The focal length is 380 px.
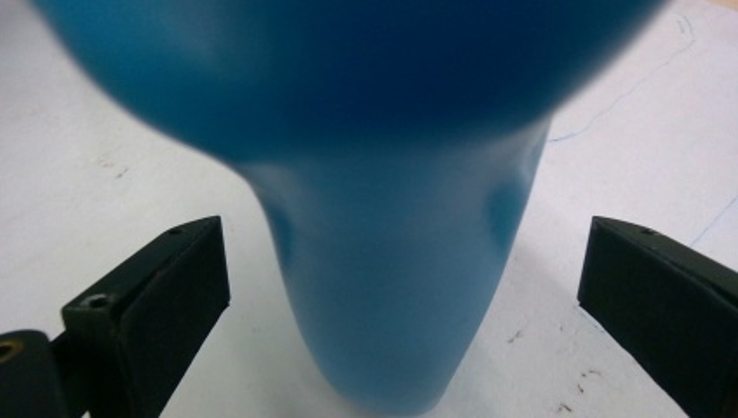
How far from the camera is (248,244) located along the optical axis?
0.179m

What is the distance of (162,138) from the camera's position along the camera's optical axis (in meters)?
0.226

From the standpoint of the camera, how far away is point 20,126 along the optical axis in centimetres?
24.3

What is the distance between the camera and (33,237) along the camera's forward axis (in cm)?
19.1

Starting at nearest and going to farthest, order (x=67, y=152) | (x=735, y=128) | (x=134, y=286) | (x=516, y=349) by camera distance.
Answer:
1. (x=134, y=286)
2. (x=516, y=349)
3. (x=735, y=128)
4. (x=67, y=152)

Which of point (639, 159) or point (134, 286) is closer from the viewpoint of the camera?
point (134, 286)

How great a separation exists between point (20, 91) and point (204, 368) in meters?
0.259

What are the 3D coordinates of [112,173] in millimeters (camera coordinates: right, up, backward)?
(-145, 21, -213)

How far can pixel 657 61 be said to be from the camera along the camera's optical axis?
0.759 feet

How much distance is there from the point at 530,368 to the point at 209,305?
11.7cm

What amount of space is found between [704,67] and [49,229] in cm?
38.0

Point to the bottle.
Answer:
[392, 288]

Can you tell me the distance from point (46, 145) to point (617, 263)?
0.297 m

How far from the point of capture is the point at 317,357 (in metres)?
0.144

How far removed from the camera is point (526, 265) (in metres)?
0.163

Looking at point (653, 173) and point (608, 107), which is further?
point (608, 107)

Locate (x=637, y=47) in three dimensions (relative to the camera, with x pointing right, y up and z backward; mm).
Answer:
(173, 104, -240)

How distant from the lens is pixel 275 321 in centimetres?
15.7
